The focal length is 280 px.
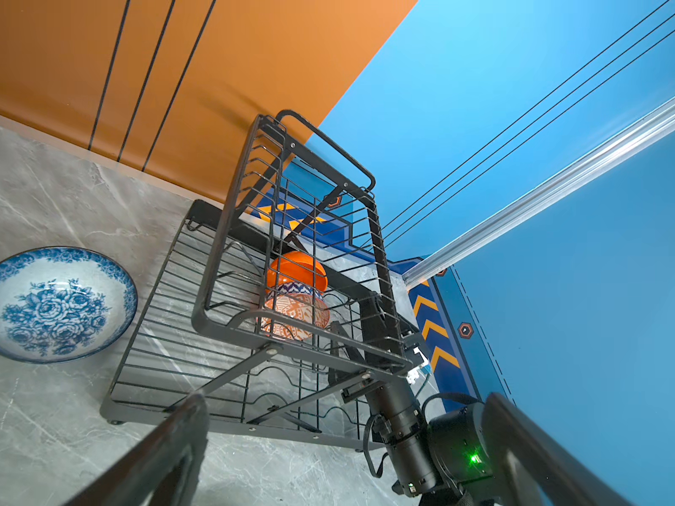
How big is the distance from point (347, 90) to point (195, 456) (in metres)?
0.49

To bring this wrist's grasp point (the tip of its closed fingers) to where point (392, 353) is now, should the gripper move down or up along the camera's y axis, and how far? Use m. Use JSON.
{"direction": "down", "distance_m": 0.042}

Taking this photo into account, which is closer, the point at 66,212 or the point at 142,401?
the point at 142,401

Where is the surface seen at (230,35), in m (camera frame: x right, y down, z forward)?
(-0.142, -0.271, 0.379)

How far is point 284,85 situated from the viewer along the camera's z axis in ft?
1.44

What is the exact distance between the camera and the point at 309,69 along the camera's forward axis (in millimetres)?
426

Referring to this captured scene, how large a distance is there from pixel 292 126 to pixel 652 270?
0.77 m

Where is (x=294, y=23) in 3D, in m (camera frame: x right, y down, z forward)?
(-0.057, -0.288, 0.378)

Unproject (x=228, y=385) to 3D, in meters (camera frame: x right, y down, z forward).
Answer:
(-0.153, 0.174, 0.408)

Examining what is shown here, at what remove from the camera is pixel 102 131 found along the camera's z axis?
0.45 meters

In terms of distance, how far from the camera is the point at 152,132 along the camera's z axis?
463 mm

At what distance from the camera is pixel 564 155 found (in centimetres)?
66.4

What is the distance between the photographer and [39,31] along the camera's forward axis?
347mm

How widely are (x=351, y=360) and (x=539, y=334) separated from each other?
0.66 metres

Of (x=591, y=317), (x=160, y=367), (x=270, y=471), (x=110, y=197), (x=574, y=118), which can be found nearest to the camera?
(x=160, y=367)

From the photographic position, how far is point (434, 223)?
792 millimetres

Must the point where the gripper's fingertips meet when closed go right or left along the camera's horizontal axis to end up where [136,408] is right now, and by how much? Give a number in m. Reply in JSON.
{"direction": "left", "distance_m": 0.194}

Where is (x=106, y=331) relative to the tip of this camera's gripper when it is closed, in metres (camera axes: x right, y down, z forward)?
(-0.261, 0.033, 0.235)

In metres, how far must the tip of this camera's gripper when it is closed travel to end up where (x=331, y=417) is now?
0.46

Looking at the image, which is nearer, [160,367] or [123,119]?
[160,367]

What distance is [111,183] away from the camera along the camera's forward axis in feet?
1.46

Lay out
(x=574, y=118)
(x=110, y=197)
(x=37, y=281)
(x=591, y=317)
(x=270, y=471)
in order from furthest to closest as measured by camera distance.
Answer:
(x=591, y=317) → (x=574, y=118) → (x=110, y=197) → (x=270, y=471) → (x=37, y=281)

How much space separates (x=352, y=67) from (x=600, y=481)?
488 mm

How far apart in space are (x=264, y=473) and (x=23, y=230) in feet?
1.33

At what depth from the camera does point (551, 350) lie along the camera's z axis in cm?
65.7

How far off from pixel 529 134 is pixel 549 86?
99 mm

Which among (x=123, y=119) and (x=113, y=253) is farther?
(x=123, y=119)
